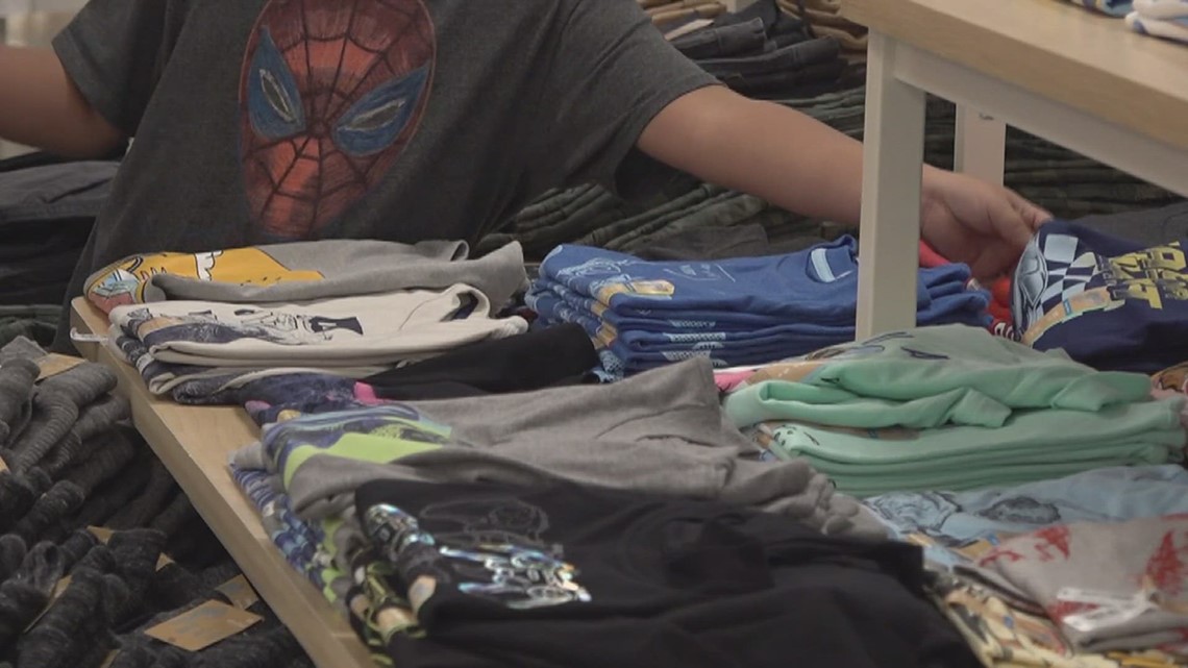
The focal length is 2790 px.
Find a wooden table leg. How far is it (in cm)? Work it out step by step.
Pixel: (890, 195)
Opposite edges: (888, 330), (890, 39)
Size in the image = √((890 − 888)² + (330 − 39)²) = 291 px
Physical size ≈ 19.0 cm
Distance from the camera = focal length × physical size / size in the image = 2790 × 19.0 / 291 = 182.2 cm
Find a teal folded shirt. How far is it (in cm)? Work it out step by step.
Pixel: (926, 381)
Opposite edges: (727, 396), (1147, 378)
Size in the image = √((1147 − 727)² + (396 − 378)²) = 420 px
Physical size ≈ 25.9 cm
Distance from the camera = focal length × physical size / size in the image = 2790 × 25.9 / 420 = 172.1 cm
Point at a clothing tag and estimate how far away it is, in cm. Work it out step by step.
Pixel: (203, 625)
Opposite edges: (146, 635), (260, 616)
Size in the image = √((260 − 146)² + (635 − 616)²) = 116 px
Physical size ≈ 7.5 cm
Distance from the camera = focal length × physical size / size in the image = 2790 × 7.5 / 116 = 180.4 cm
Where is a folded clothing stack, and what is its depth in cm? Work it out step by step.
Pixel: (517, 450)
Opposite edges: (231, 465), (849, 498)
Size in the image = √((849 − 231)² + (498 − 465)²) = 619 px
Physical size ≈ 35.8 cm
Distance from the camera = focal length × physical size / size in the image = 2790 × 35.8 / 619 = 161.4 cm
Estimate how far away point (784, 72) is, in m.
2.696
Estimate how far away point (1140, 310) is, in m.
1.889
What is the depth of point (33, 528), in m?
1.822
